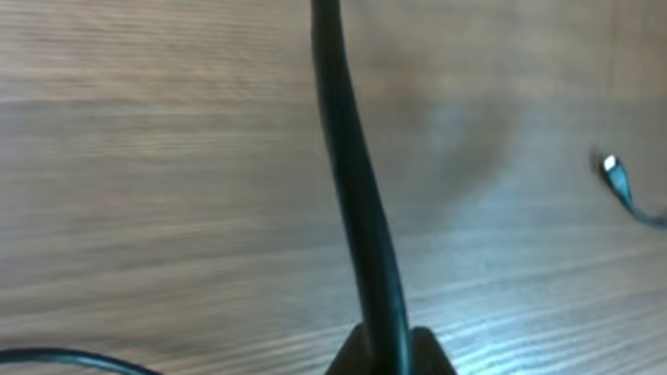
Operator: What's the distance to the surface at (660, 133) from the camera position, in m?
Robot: 0.447 meters
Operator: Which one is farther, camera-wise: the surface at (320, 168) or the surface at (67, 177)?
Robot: the surface at (320, 168)
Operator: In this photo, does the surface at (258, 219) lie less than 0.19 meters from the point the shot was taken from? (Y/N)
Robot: N
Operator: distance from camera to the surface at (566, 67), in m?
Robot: 0.394 meters
